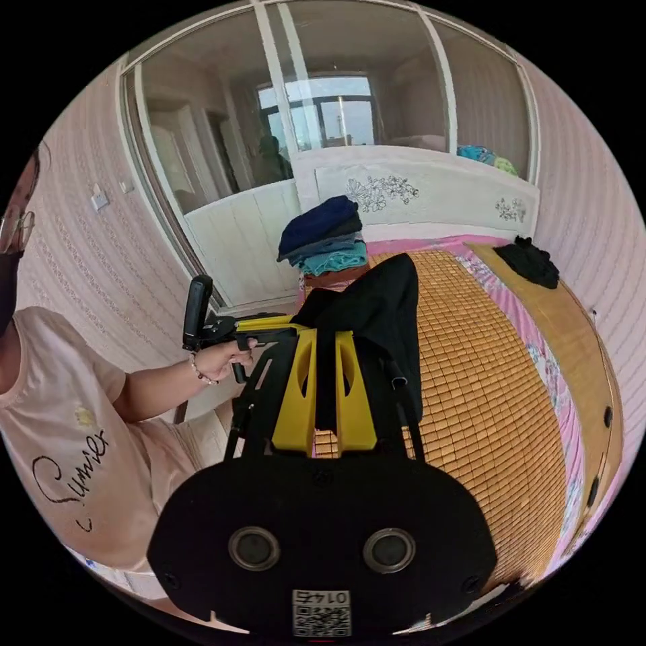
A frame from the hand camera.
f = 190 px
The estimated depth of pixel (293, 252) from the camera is 28.0in.
